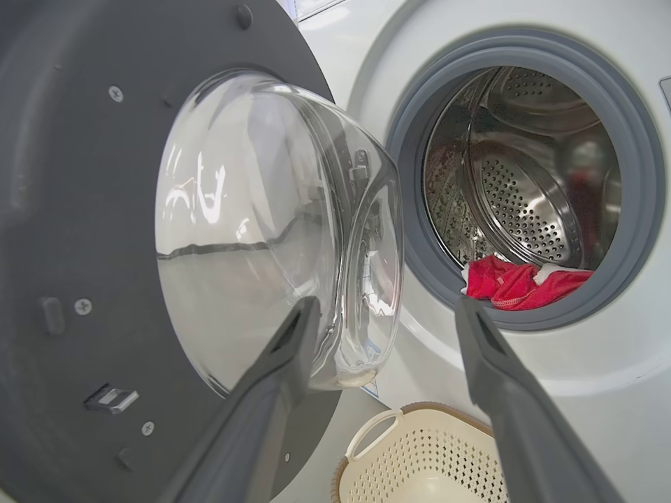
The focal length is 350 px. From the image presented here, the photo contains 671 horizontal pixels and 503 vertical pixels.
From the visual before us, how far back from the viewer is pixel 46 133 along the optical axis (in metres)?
0.16

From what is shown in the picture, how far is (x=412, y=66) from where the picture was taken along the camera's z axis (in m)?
0.41

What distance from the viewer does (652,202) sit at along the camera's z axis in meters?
0.26

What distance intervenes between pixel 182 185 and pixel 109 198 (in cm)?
4.2

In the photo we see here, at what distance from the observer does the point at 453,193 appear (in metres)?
0.75

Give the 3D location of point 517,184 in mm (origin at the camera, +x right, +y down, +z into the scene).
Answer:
(390, -147, 704)

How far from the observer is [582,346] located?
0.34 m

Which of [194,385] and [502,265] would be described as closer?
[194,385]

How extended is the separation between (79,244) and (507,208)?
767 millimetres

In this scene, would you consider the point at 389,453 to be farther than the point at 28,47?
Yes

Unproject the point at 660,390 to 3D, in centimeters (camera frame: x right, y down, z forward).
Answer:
(30.5, 13.0, 27.0)

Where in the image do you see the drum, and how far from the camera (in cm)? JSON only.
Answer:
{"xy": [530, 209], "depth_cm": 69.4}

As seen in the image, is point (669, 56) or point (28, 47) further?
point (669, 56)

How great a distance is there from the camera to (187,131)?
22.1cm

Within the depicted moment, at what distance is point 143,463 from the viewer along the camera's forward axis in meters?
0.18

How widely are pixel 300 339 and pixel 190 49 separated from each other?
0.22m

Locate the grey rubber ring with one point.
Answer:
(643, 209)

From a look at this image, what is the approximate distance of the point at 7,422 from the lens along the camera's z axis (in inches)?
5.28

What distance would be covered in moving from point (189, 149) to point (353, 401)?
0.67m
